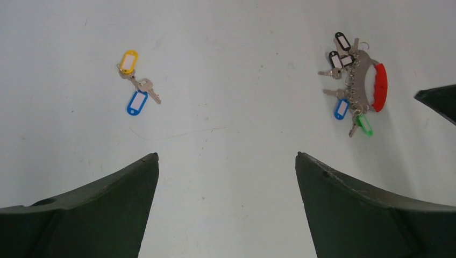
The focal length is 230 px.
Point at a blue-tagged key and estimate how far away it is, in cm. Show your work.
Position in the image: (140, 96)
Endpoints: (131, 114), (142, 92)
Size in pixels = √((142 − 131)² + (114 − 92)²) = 25 px
Physical size ≈ 4.4 cm
Depth = focal length × physical size ÷ size in pixels = 230 × 4.4 ÷ 25 = 40.5 cm
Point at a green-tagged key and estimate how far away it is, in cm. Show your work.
Position in the image: (363, 121)
Endpoints: (359, 115), (371, 136)
Size in pixels = √((371 − 359)² + (136 − 115)²) = 24 px
Physical size ≈ 4.8 cm
Depth = focal length × physical size ÷ size in pixels = 230 × 4.8 ÷ 24 = 46.0 cm
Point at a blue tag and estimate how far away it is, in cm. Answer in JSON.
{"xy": [342, 106], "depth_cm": 46.8}
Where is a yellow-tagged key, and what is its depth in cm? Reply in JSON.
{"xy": [130, 56], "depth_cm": 41.0}
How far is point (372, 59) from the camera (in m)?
0.514
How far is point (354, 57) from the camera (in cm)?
49.9
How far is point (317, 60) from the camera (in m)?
0.486
